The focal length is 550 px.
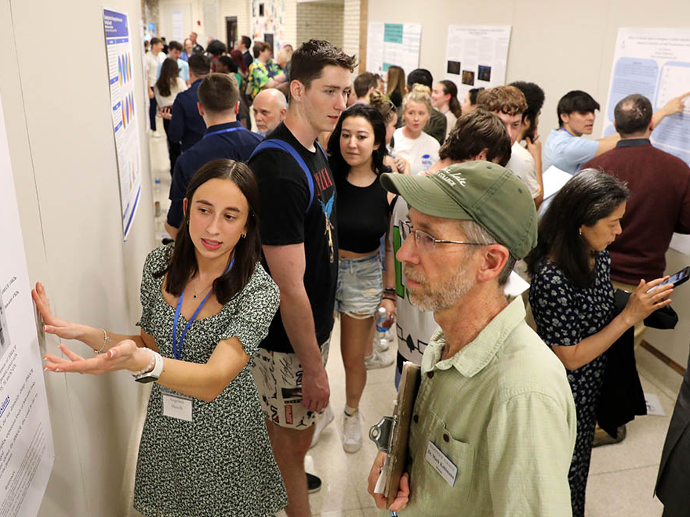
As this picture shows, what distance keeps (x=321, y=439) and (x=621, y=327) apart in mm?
1891

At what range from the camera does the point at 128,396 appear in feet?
9.34

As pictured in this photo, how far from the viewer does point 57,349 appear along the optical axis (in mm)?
1501

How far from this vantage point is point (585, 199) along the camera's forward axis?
79.8 inches

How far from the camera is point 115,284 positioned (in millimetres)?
2468

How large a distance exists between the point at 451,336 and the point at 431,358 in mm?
111

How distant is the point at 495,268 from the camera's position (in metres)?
1.23

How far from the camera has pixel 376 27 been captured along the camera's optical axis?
10.1m

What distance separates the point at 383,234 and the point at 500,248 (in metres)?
1.88

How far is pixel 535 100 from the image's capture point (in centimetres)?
459

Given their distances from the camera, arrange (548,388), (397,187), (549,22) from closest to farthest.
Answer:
1. (548,388)
2. (397,187)
3. (549,22)

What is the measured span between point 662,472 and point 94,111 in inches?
103

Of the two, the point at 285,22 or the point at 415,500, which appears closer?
the point at 415,500

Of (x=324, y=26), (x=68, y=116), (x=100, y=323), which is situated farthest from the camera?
(x=324, y=26)

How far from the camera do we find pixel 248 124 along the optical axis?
7.41m

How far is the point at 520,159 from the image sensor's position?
11.4ft

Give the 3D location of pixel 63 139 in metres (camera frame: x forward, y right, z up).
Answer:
(1.64, -0.84, 0.36)

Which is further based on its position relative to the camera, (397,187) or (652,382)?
(652,382)

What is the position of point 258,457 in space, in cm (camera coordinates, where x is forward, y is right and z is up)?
(192, -30, -70)

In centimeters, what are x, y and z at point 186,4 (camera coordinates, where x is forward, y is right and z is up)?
(2407, -697, 1116)

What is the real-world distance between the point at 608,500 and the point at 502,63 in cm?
492

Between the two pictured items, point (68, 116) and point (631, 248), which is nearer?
point (68, 116)

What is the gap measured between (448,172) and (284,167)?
0.86 m
